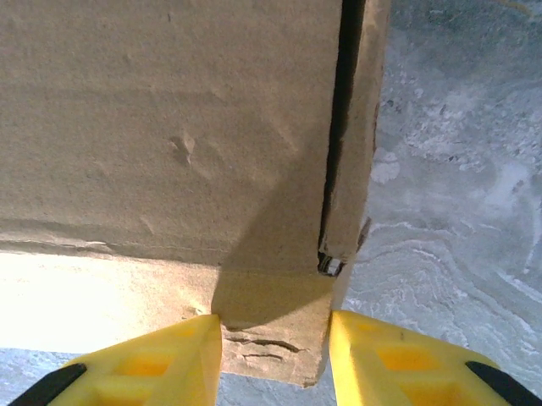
**Question:** pixel [257, 31] or pixel [511, 128] nearer to camera
[A] pixel [257, 31]
[B] pixel [511, 128]
**Answer:** A

**Question:** What's the z-distance of pixel [328, 344] from the camera?
[A] 0.04 metres
[B] 0.09 metres
[C] 0.02 metres
**Answer:** B

**Question:** Find the depth of pixel [12, 255].
[A] 0.20 metres
[B] 0.09 metres
[C] 0.42 metres
[D] 0.04 metres
**Answer:** B

**Question:** whether pixel [289, 174] is farther from the viewer than pixel [499, 238]
[A] No
[B] Yes
**Answer:** A

